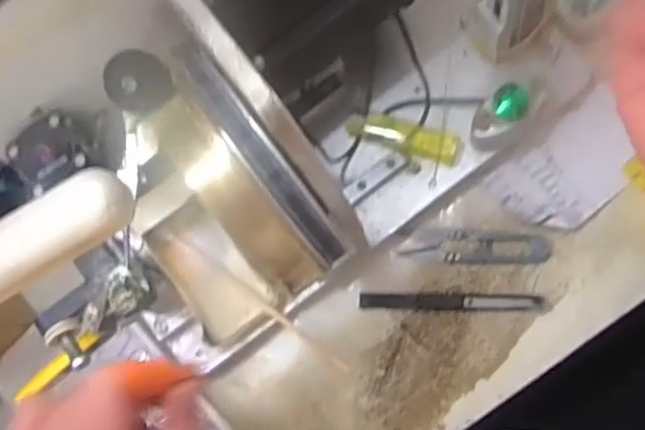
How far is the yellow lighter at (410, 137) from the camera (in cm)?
45.0
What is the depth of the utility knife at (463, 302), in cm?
45.8
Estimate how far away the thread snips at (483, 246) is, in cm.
46.1
